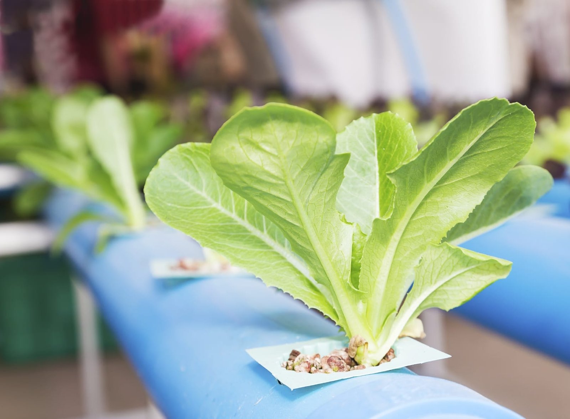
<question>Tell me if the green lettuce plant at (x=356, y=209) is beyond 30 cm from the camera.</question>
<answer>Yes</answer>
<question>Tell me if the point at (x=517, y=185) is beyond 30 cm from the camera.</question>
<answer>Yes</answer>
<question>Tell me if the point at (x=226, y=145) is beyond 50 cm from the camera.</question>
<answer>No</answer>
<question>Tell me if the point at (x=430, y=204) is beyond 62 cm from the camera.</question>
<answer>No</answer>
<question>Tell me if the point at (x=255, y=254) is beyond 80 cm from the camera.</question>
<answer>No</answer>
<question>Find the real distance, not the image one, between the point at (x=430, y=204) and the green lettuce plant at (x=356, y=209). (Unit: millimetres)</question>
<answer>That's roughly 38 mm.</answer>
